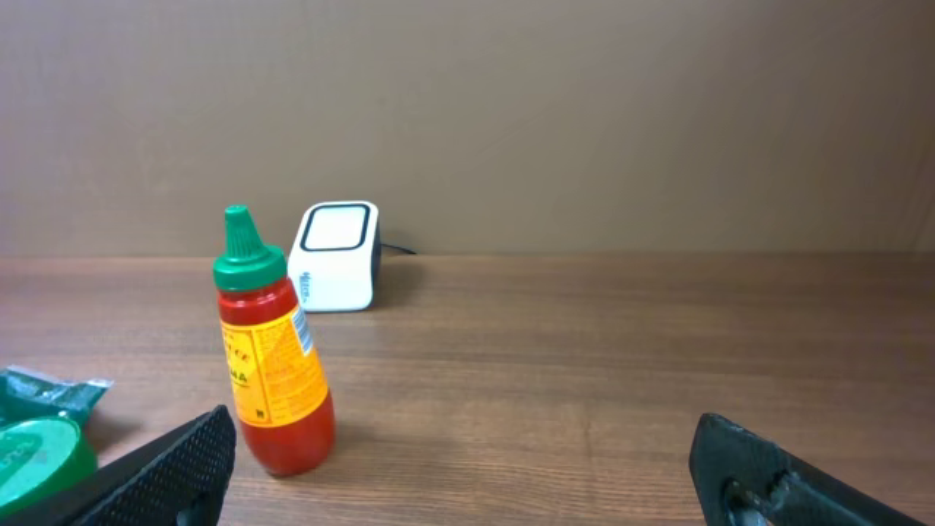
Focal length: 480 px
* **nearer jaws the white barcode scanner vs the green-capped container at (47, 453):** green-capped container
